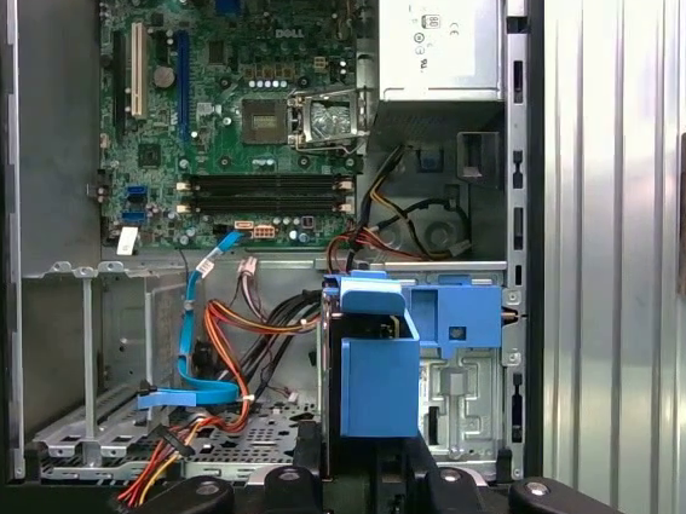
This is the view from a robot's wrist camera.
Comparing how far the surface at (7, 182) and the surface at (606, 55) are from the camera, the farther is the surface at (606, 55).
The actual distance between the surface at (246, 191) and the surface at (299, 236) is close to 65 mm.
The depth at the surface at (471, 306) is 298 mm.
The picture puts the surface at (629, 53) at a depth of 470 mm.
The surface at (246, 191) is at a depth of 443 mm.
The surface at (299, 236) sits 441 mm from the camera.
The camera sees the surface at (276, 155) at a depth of 446 mm.
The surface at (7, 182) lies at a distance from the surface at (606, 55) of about 524 mm.
